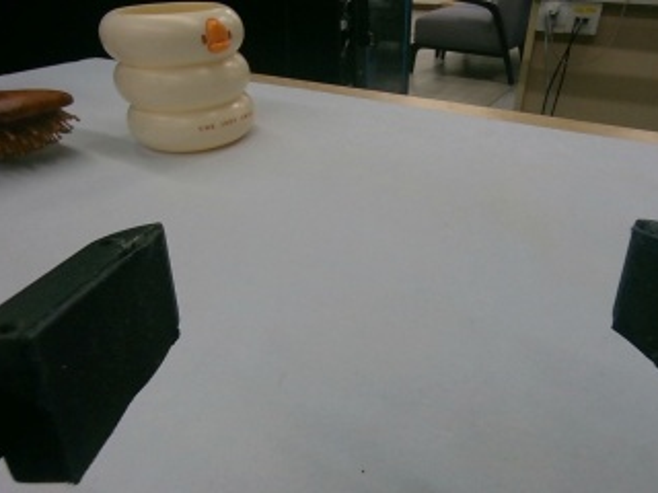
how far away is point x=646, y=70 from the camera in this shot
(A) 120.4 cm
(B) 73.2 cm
(A)

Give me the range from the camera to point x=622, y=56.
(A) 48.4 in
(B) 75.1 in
(A)

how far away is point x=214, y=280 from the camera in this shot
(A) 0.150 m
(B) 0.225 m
(B)

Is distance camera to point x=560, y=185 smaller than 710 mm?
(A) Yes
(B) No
(A)

